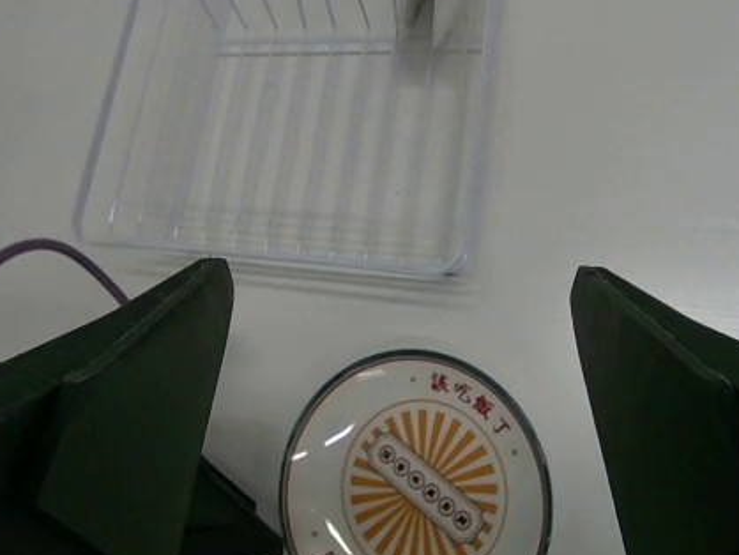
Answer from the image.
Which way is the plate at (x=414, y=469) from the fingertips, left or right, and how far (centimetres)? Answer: Right by 0.8 cm.
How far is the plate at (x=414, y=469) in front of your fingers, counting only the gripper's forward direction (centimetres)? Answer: 9.1 cm.
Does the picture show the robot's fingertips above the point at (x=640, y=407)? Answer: Yes.
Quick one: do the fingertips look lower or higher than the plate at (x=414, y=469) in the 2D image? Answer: Higher.
